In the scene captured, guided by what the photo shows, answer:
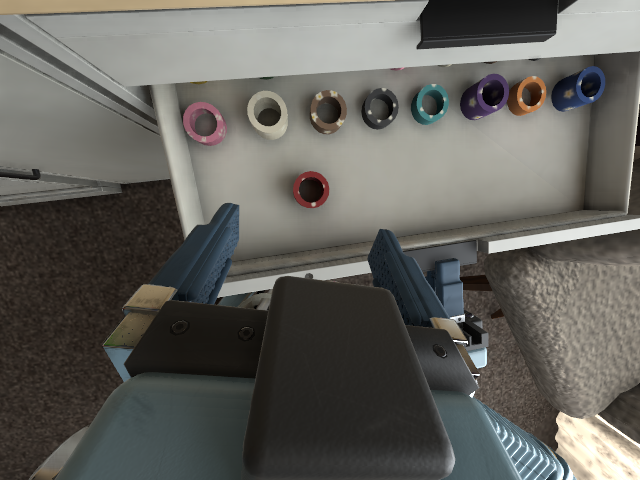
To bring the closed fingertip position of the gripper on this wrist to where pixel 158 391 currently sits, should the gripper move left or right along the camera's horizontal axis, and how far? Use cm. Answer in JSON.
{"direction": "left", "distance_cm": 2.7}

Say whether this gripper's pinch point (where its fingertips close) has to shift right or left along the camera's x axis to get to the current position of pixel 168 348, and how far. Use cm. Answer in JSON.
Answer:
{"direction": "left", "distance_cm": 3.0}

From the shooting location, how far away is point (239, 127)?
11.39 inches

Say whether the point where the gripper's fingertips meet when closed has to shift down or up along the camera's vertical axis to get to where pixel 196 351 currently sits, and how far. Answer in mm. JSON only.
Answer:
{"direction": "down", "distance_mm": 33}

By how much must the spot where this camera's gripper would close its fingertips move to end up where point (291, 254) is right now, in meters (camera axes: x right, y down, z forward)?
(-0.032, 0.025, 0.158)

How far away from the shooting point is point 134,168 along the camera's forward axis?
1.863 feet

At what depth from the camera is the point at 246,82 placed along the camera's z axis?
0.282 m

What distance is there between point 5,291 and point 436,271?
52.07 inches

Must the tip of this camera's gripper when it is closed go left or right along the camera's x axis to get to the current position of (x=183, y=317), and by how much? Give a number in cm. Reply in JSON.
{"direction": "left", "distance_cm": 3.1}

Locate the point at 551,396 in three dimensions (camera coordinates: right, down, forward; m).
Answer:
(0.585, 0.396, 0.568)

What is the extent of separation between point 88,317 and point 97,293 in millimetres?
99

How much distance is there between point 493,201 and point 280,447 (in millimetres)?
430

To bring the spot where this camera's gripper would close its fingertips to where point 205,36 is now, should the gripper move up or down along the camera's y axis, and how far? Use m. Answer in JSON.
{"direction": "up", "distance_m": 0.142}

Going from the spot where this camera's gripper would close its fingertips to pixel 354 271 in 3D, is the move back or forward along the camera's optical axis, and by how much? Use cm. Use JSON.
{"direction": "forward", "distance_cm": 11.1}

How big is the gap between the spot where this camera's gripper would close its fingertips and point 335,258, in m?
0.131

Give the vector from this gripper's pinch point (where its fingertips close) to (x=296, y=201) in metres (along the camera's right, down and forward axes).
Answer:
(-0.025, -0.049, 0.154)

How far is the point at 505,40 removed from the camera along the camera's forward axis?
0.606 ft

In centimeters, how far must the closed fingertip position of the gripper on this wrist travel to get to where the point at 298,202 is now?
13.4

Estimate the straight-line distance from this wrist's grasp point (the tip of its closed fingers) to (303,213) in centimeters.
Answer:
16.2

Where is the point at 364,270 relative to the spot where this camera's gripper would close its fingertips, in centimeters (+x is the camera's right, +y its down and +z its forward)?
(6.1, 4.1, 11.2)
